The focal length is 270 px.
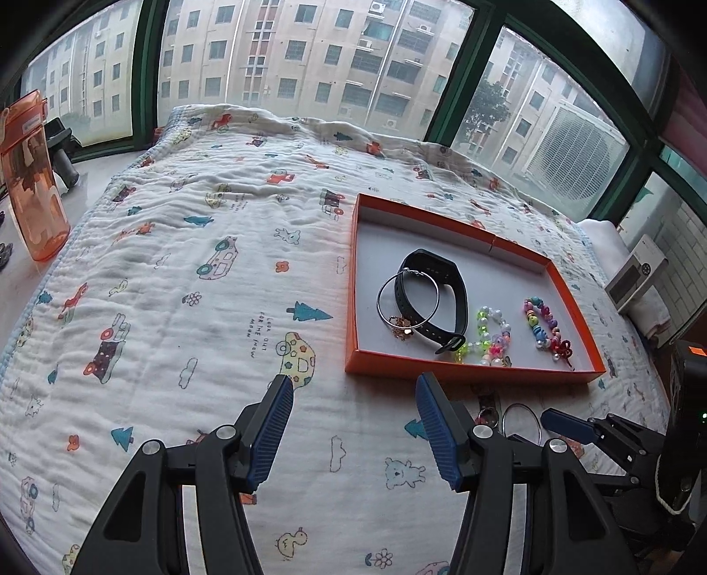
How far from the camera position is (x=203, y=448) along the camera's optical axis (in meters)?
0.07

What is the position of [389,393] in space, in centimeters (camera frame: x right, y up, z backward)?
(2.4, -5.7, -17.3)

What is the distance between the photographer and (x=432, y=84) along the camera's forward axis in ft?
1.20

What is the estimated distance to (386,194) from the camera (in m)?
0.34

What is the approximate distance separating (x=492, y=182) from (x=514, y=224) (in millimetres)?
130

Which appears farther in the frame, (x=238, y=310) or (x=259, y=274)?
(x=259, y=274)

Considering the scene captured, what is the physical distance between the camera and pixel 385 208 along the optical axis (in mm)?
283

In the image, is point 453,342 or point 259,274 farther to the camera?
point 259,274

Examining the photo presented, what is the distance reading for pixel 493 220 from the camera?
0.40 m

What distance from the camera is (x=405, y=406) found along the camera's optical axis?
0.556ft

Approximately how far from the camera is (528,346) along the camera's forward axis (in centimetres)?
23.4

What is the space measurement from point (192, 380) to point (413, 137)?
0.55 m

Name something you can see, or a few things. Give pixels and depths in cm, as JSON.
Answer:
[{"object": "small gold charm", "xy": [401, 327], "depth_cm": 20.9}]

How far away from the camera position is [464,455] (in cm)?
6.8

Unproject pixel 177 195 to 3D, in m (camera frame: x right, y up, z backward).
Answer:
(-0.201, 0.127, -0.243)

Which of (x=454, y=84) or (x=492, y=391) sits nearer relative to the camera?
(x=492, y=391)

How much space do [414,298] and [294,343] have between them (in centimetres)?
11.2

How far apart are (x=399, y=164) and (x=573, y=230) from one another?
50.4cm
